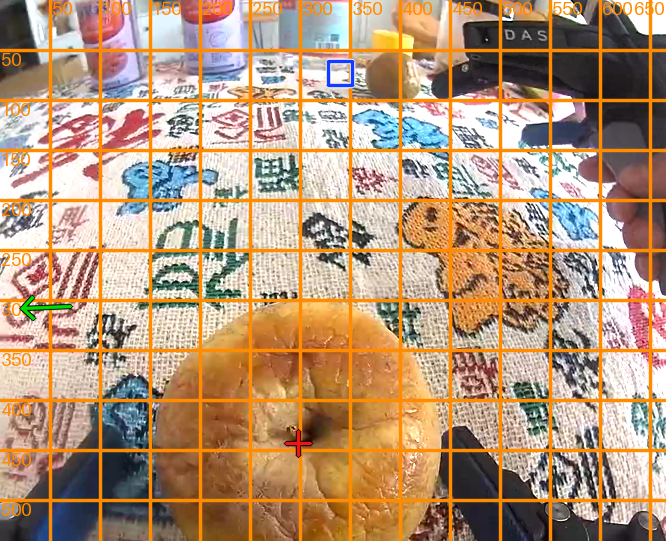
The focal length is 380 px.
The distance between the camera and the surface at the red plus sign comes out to 7.5 centimetres.
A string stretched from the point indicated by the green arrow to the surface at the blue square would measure 35.7 centimetres.
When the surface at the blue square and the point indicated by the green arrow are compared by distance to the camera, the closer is the point indicated by the green arrow.
